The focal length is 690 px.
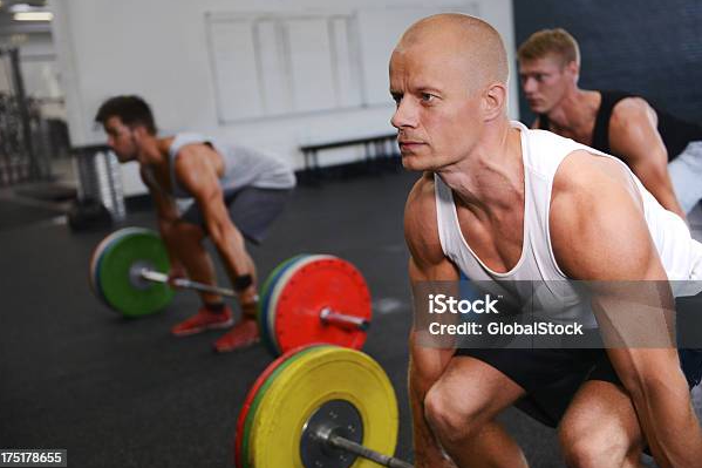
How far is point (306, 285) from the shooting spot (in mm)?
1945

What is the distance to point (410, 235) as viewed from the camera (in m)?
1.06

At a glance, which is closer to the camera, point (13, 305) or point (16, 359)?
point (16, 359)

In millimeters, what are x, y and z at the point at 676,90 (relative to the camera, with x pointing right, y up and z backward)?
(1103, 484, -2351)

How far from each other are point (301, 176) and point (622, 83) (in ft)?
11.3

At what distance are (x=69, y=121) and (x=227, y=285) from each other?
2825 mm

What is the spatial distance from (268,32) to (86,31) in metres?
1.55

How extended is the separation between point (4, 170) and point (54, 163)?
7.73 ft

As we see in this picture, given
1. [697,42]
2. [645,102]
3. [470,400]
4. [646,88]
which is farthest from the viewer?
[646,88]

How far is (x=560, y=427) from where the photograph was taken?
0.95m

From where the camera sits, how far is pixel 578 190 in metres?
0.84

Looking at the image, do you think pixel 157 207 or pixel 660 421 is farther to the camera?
pixel 157 207

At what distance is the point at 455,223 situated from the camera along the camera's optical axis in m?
1.00

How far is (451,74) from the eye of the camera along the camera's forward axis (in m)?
0.87

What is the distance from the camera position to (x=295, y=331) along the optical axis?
6.37ft

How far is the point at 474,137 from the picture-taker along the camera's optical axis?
35.7 inches

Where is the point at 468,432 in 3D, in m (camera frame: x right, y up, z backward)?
(0.18, -0.30, -1.05)

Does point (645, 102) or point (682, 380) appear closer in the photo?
point (682, 380)

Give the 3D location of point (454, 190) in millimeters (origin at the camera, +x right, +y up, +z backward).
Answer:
(150, 63, -1009)

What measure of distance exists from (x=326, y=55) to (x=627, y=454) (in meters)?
5.84

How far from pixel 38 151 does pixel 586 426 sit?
8.86 meters

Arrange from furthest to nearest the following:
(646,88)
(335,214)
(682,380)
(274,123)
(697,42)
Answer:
(274,123), (335,214), (646,88), (697,42), (682,380)

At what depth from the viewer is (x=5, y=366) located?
2438mm
